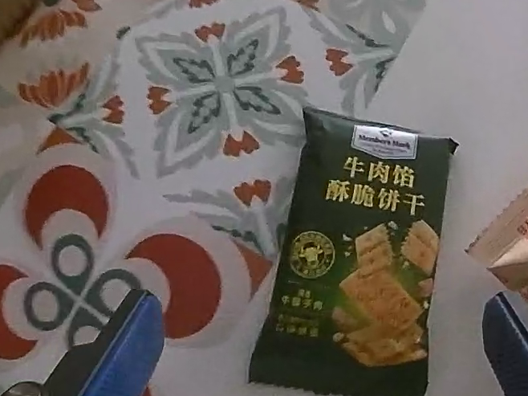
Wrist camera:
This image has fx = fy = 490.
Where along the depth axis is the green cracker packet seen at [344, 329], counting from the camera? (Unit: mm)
~136 mm
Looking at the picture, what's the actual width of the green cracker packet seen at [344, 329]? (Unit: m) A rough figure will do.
~0.05 m
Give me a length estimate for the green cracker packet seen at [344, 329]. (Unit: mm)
~85 mm
